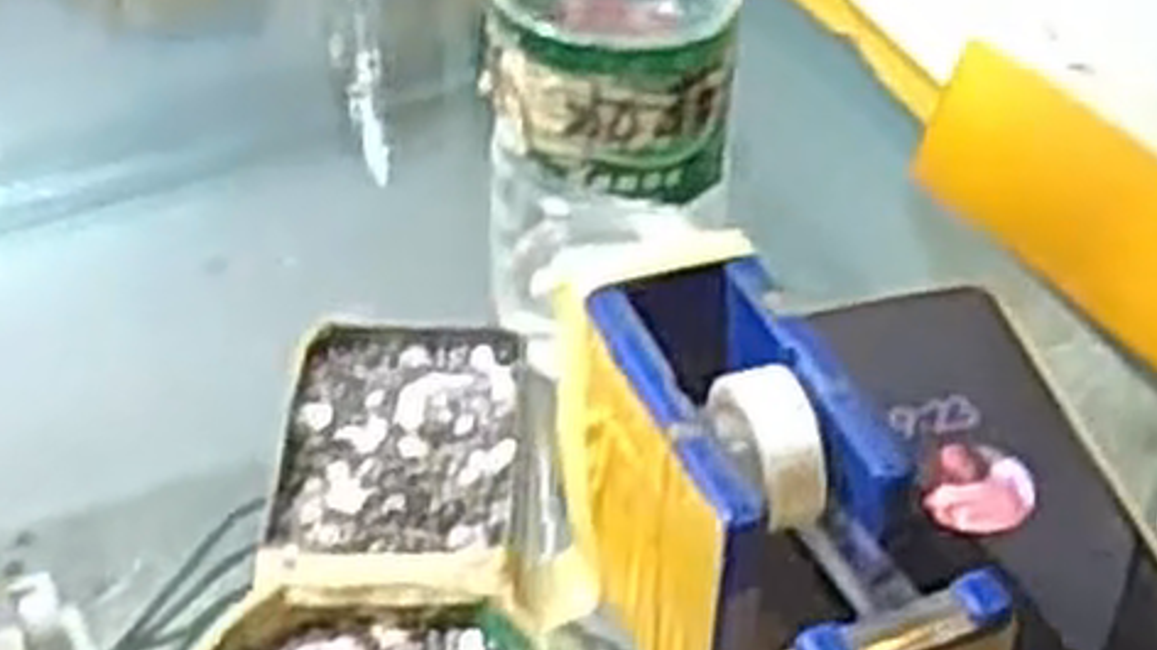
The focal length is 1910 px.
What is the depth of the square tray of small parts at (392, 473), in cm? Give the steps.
Edges: (273, 473), (529, 473)
Real size ≈ 6.5 cm
Size in the image = 529 − 273 = 256 px
Distance from the camera = focal length × real size ÷ size in the image = 1910 × 6.5 ÷ 256 = 48.5 cm
